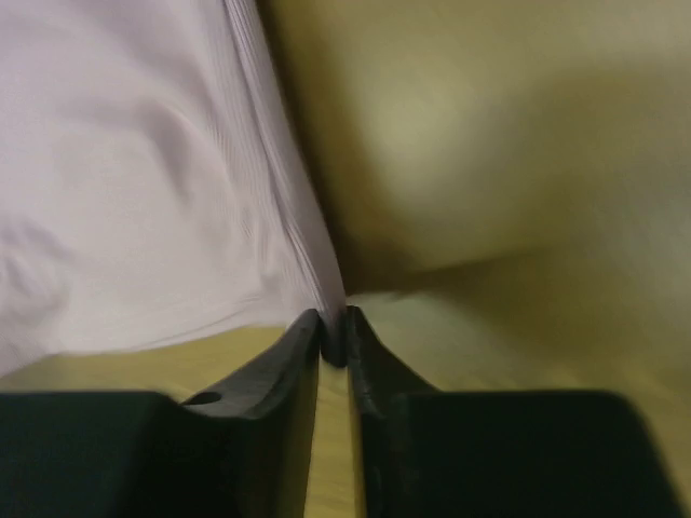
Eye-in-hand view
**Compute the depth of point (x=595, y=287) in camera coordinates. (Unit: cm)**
It's 13.0 centimetres away.

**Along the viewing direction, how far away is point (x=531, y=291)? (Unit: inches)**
Roughly 5.5 inches.

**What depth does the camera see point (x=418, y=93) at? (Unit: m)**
It's 0.137 metres away.

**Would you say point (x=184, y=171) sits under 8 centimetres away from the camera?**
no

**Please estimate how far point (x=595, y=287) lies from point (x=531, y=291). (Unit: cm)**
The distance is about 1.9 centimetres.

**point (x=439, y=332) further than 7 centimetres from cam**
yes

